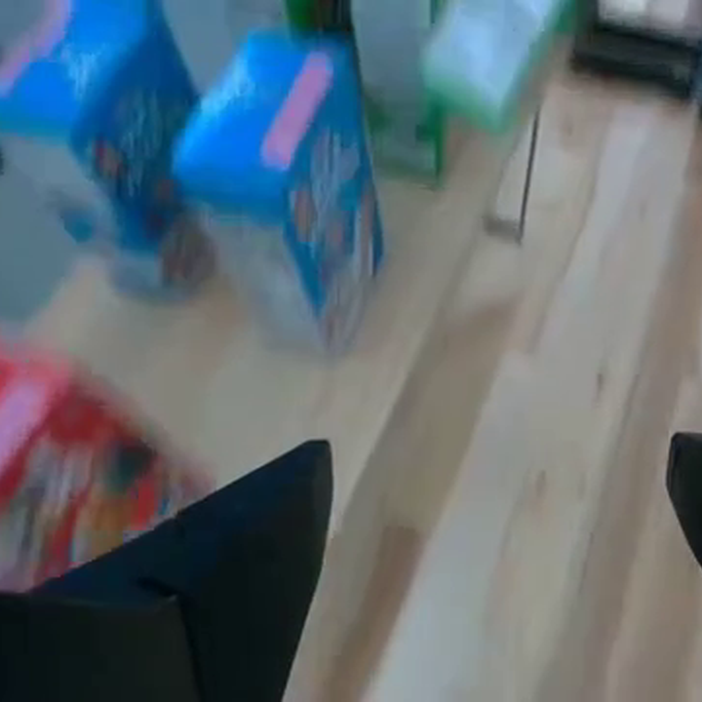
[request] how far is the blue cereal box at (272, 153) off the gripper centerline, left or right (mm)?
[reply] Left 68 millimetres
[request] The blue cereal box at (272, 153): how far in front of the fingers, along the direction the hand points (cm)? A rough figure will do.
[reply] 13 centimetres
